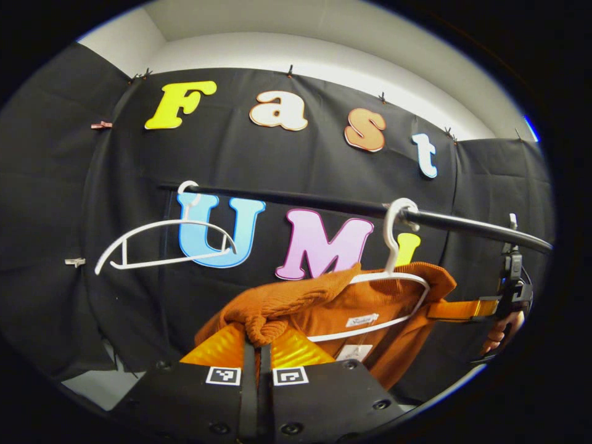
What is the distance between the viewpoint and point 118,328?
560mm

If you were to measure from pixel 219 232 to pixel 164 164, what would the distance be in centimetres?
38.6

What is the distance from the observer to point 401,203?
190 mm

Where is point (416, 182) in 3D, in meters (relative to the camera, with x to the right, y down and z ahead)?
(0.609, -0.214, 0.828)

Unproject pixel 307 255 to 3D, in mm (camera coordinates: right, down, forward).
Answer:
(46, 145, 743)

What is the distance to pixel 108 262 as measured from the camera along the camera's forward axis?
556 millimetres

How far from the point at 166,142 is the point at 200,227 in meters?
0.433

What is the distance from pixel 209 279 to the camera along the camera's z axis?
0.673m

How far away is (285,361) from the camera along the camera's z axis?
0.078 meters

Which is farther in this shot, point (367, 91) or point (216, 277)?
point (367, 91)

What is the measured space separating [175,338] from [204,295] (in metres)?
0.360

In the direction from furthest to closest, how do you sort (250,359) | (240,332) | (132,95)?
1. (132,95)
2. (240,332)
3. (250,359)

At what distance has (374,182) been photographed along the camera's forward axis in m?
0.796

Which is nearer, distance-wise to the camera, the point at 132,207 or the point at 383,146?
the point at 132,207

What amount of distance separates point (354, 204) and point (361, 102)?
2.913ft

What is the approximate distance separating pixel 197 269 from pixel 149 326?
1.650 ft

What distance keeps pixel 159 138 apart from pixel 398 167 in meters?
1.063

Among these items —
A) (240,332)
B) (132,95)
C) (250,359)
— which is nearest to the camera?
(250,359)

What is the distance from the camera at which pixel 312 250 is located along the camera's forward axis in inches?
29.18

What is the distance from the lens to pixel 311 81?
0.725 meters

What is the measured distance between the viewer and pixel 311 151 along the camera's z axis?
0.741 m

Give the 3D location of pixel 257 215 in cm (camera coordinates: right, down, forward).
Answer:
(-14.0, -2.7, 71.2)

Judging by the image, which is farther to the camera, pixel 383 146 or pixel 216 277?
pixel 383 146
